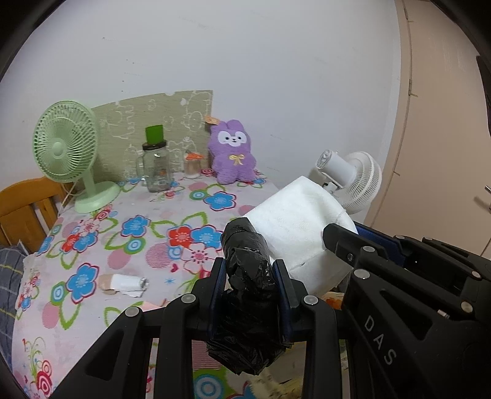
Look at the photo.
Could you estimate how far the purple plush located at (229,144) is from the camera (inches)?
The purple plush located at (229,144) sits about 21.1in away.
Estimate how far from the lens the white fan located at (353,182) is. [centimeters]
That's 65.8cm.
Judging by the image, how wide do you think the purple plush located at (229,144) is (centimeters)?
Around 11.6cm, I'd say.
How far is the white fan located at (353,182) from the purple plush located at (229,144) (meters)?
~0.497m
